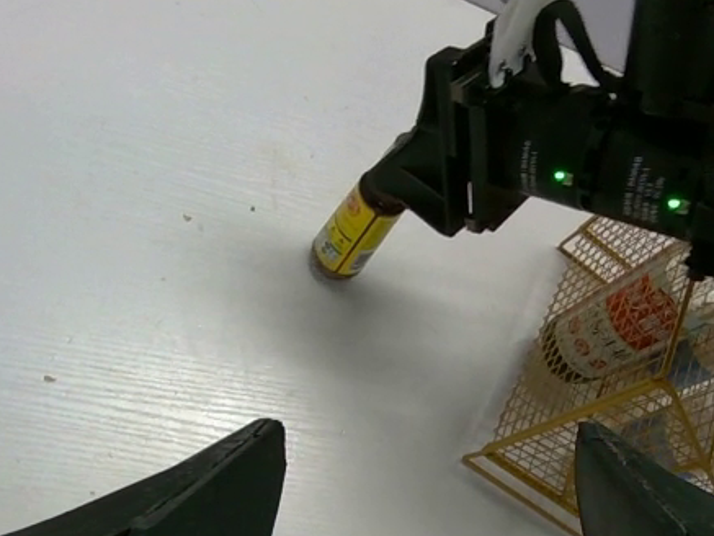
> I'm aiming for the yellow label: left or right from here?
I'd say left.
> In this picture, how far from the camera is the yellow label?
Roughly 46.3 cm from the viewpoint.
